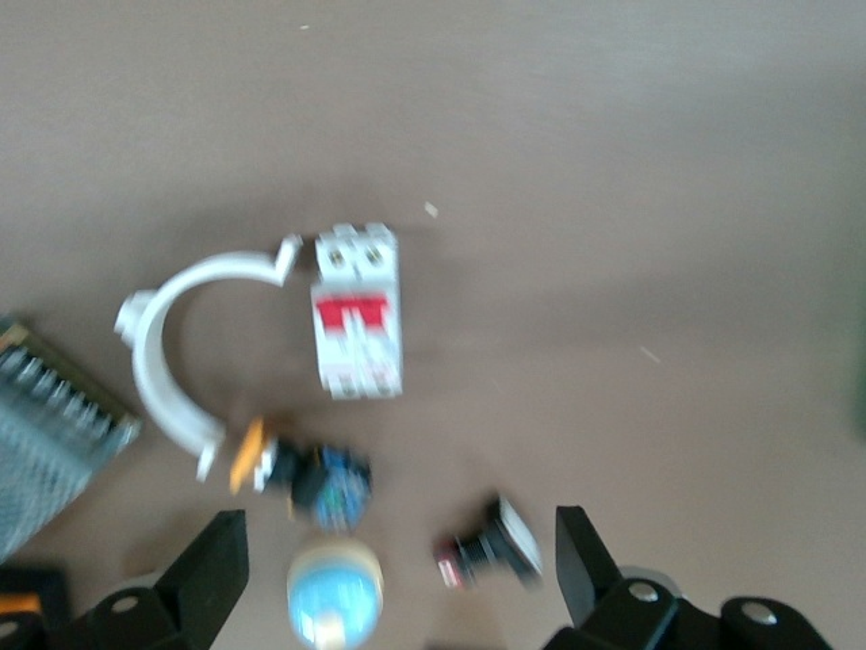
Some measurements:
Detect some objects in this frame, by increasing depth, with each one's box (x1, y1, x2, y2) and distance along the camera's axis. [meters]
white circuit breaker: [311, 223, 402, 399], 0.233 m
white plastic clamp: [115, 236, 302, 481], 0.281 m

